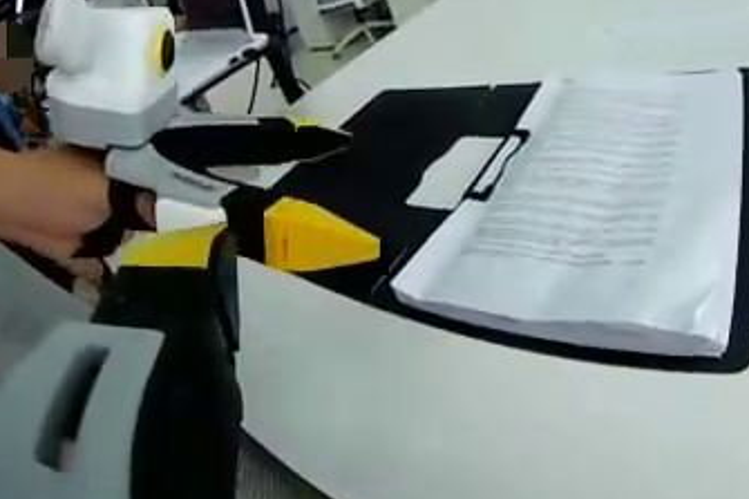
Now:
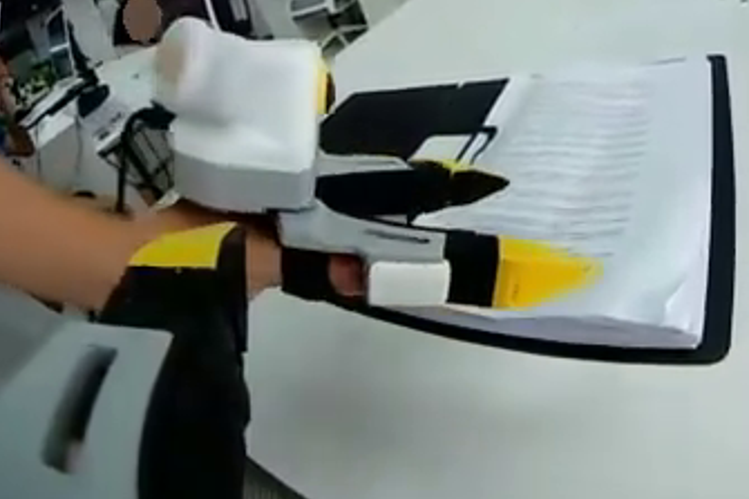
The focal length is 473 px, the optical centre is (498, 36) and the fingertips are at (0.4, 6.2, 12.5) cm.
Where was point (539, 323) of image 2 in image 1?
[567, 327]
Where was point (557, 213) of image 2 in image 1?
[589, 220]
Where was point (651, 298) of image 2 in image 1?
[680, 307]
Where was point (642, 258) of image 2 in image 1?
[672, 267]
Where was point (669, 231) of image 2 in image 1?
[698, 242]
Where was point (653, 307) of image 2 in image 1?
[682, 316]
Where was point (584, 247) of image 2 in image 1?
[615, 254]
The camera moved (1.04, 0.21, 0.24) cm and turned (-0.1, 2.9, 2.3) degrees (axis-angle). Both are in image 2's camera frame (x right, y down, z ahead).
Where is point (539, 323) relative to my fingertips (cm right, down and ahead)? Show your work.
Same point in image 1: (567, 327)
Lens distortion: too large to triangulate
Estimated depth ~ 22.0 cm
Right of the camera ~ 2.2 cm
Down from the camera ~ 15.4 cm
From the fingertips = (right, down, depth) - fingertips = (2.2, 15.4, 22.0) - (0.4, 6.2, 12.5) = (1.8, 9.2, 9.5) cm
Between the fingers? no
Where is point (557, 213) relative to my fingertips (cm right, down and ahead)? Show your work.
Same point in image 1: (589, 220)
Lens distortion: too large to triangulate
Estimated depth ~ 30.1 cm
Right of the camera ~ 4.0 cm
Down from the camera ~ 11.9 cm
From the fingertips = (right, down, depth) - fingertips = (4.0, 11.9, 30.1) - (0.4, 6.2, 12.5) = (3.6, 5.7, 17.6) cm
Between the fingers? no
